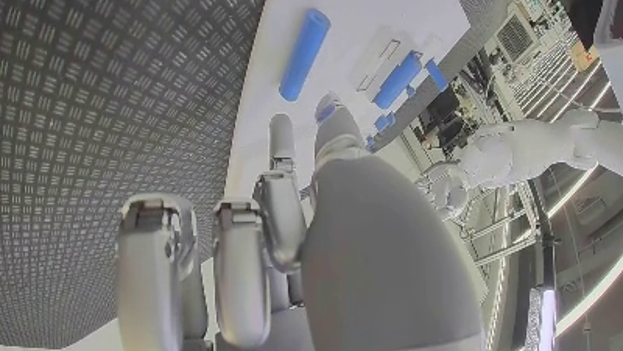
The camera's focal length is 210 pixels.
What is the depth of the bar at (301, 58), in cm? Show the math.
Real size ~ 4.8 cm
Opposite edges: (286, 98), (320, 13)
Apparent size = sqrt((320 - 286)**2 + (98 - 13)**2) = 92 px
Distance = focal length * real size / apparent size = 210 * 4.8 / 92 = 11.0 cm
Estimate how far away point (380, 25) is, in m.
0.151
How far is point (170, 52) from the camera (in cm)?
7.6
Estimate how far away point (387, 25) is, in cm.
15.6
